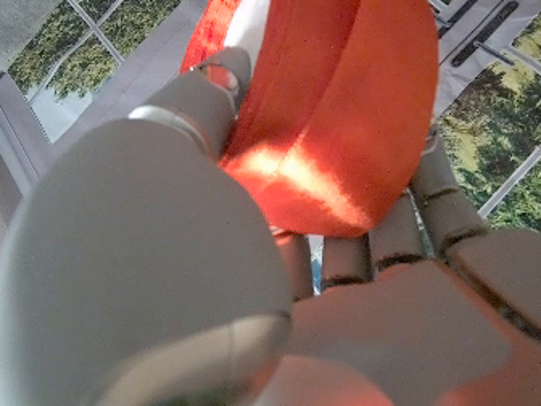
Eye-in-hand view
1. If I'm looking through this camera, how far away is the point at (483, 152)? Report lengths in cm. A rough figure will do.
44
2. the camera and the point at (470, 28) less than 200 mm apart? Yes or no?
no
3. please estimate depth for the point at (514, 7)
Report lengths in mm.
477
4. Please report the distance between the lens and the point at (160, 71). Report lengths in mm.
644
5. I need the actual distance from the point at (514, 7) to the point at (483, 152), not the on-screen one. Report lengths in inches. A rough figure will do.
8
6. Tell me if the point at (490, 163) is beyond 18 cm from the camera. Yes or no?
yes
